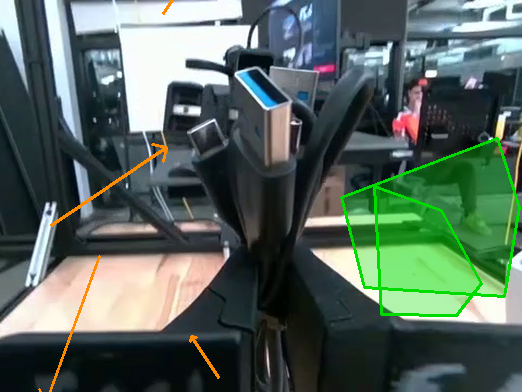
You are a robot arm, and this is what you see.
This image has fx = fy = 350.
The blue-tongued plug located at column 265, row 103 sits 5 cm from the gripper's fingertips.
